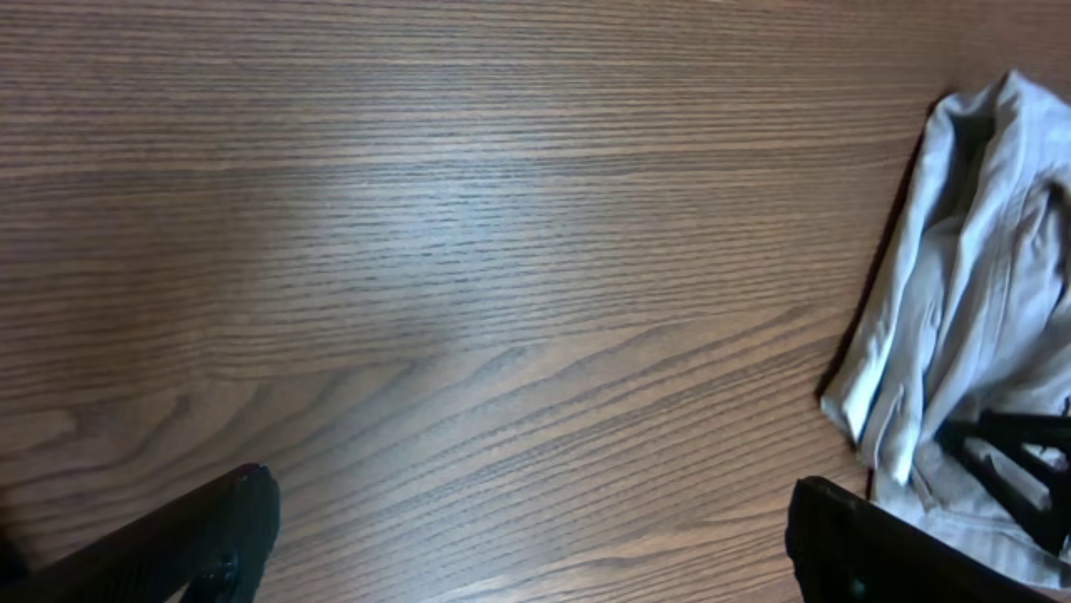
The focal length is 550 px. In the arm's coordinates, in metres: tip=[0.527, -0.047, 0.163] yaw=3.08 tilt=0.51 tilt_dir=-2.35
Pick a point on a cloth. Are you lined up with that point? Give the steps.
Cloth: at (961, 340)
Going straight down, the gripper lands at: (409, 347)
Gap right in the image ≈ 0.346 m
Gap up in the image ≈ -0.007 m
Image right, in the arm's axes = (cos(yaw), sin(yaw)) = (cos(3.08), sin(3.08)) = (-0.998, 0.062)
Image up, in the arm's axes = (-sin(yaw), cos(yaw)) = (-0.062, -0.998)
Move = gap right * image right + gap up * image up = 0.346 * (-0.998, 0.062) + (-0.007) * (-0.062, -0.998) = (-0.345, 0.028) m
Target = tip + move = (0.527, -0.047) + (-0.345, 0.028) = (0.182, -0.019) m
Distance to move = sqrt((-0.345)^2 + 0.028^2) = 0.346 m
Lined up (within 0.02 m)? 0.346 >= 0.02, so no
